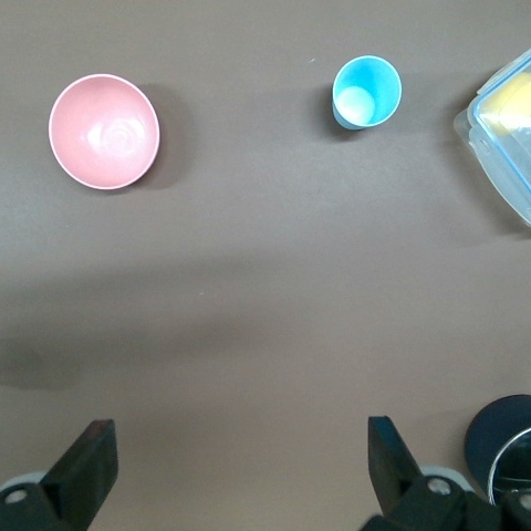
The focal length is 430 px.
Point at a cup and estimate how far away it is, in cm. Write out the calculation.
Pixel: (366, 91)
Edge pixels: (367, 55), (367, 126)
Apparent size = 126 − 55 = 71 px
Physical size ≈ 8.8 cm
Depth = focal length × physical size / apparent size = 430 × 8.8 / 71 = 53.3 cm
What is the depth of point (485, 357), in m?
0.599
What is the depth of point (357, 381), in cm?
60.7
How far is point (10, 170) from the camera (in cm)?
57.2
